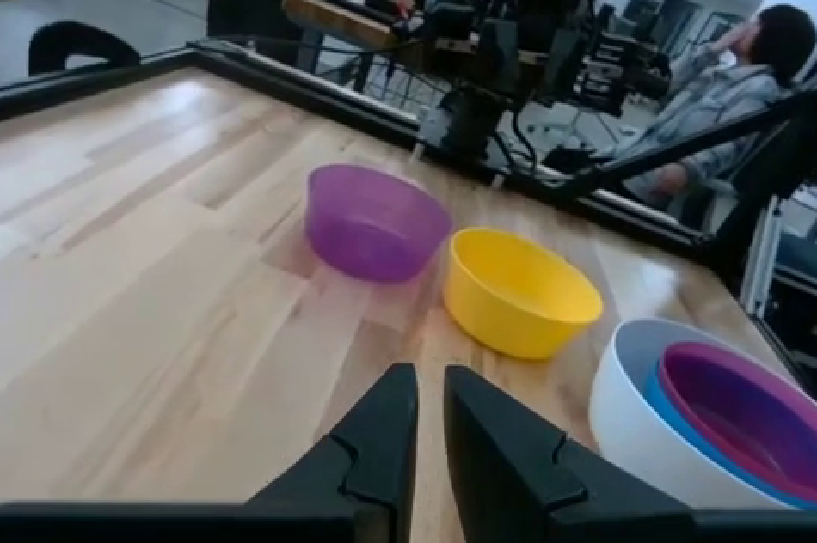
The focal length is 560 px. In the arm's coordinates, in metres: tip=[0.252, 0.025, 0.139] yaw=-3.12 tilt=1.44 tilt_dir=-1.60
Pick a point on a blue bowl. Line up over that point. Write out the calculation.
Blue bowl: pixel (664, 414)
Spot straight below the gripper: below the image
Offset right in the image ≈ 0.185 m
Offset up in the image ≈ 0.159 m
Image right, in the arm's axes = (cos(yaw), sin(yaw)) = (cos(-3.12), sin(-3.12)) = (-1.000, -0.022)
Image up, in the arm's axes = (-sin(yaw), cos(yaw)) = (0.022, -1.000)
Move = offset right × image right + offset up × image up = 0.185 × (-1.000, -0.022) + 0.159 × (0.022, -1.000) = (-0.182, -0.163) m
Goal = tip + move = (0.252, 0.025) + (-0.182, -0.163) = (0.070, -0.138) m
Distance to move = √((-0.182)² + (-0.163)²) = 0.244 m
Lined up already (within 0.02 m)? 0.244 ≥ 0.02, so no
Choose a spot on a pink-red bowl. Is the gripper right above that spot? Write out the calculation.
Pink-red bowl: pixel (759, 416)
Spot straight below the gripper: below the image
Offset right in the image ≈ 0.291 m
Offset up in the image ≈ 0.208 m
Image right, in the arm's axes = (cos(yaw), sin(yaw)) = (cos(-3.12), sin(-3.12)) = (-1.000, -0.022)
Image up, in the arm's axes = (-sin(yaw), cos(yaw)) = (0.022, -1.000)
Move = offset right × image right + offset up × image up = 0.291 × (-1.000, -0.022) + 0.208 × (0.022, -1.000) = (-0.286, -0.214) m
Goal = tip + move = (0.252, 0.025) + (-0.286, -0.214) = (-0.034, -0.189) m
Distance to move = √((-0.286)² + (-0.214)²) = 0.357 m
Lined up (within 0.02 m)? 0.357 ≥ 0.02, so no
